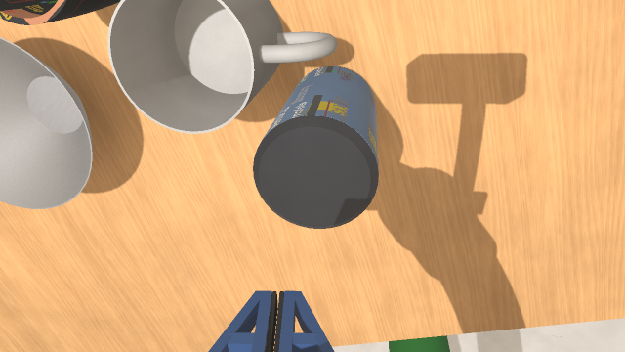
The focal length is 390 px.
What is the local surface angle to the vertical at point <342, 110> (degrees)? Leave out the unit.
0
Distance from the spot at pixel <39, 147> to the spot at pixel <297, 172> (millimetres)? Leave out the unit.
272
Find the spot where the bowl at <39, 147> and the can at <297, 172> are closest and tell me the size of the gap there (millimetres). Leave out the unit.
137
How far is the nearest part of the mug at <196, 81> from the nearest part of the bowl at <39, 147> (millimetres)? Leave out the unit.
59
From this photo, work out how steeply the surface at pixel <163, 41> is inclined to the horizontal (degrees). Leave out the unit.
89
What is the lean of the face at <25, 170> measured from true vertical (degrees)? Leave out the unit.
38
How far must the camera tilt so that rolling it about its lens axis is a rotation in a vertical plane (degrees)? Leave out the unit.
62
